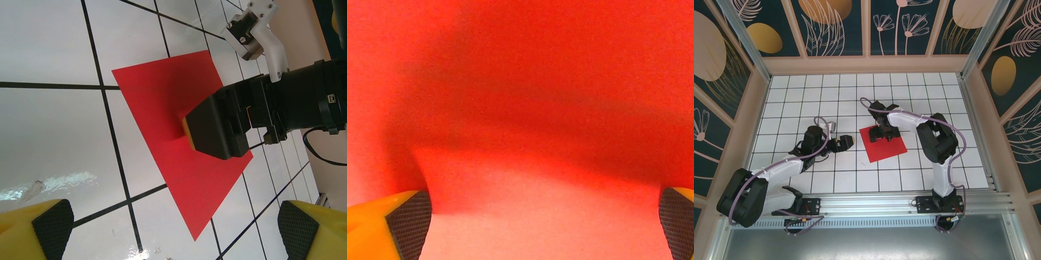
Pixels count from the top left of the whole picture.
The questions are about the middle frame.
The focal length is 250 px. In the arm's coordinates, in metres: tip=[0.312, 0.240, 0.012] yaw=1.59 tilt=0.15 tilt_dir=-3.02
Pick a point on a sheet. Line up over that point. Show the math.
Sheet: pixel (539, 49)
Going straight down, the gripper lands at: (544, 198)
Offset right in the picture ≈ 0.000 m
Offset up in the picture ≈ 0.055 m
Picture right, in the arm's axes = (cos(yaw), sin(yaw)) = (cos(1.59), sin(1.59)) = (-0.019, 1.000)
Picture up, in the arm's axes = (-sin(yaw), cos(yaw)) = (-1.000, -0.019)
Move = offset right · picture right + offset up · picture up = 0.000 · (-0.019, 1.000) + 0.055 · (-1.000, -0.019) = (-0.055, -0.001) m
Target = tip + move = (0.312, 0.240) + (-0.055, -0.001) = (0.257, 0.239) m
Length of the move = √((-0.055)² + (-0.001)²) = 0.055 m
Lined up before moving (within 0.02 m)? 0.055 ≥ 0.02, so no
